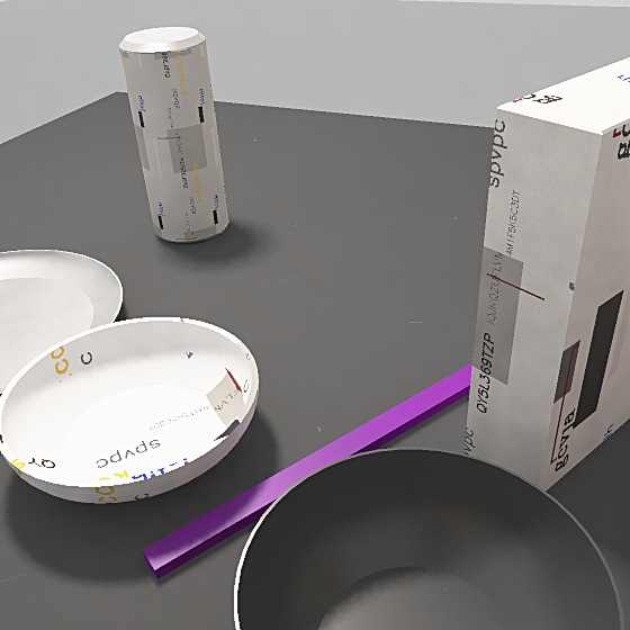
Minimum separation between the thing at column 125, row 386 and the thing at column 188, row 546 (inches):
0.6
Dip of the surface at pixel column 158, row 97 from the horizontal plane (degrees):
90
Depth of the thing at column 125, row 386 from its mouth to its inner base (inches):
1.0
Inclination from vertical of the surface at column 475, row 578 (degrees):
54
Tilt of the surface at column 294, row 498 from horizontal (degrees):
87
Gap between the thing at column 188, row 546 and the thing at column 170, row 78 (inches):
8.4
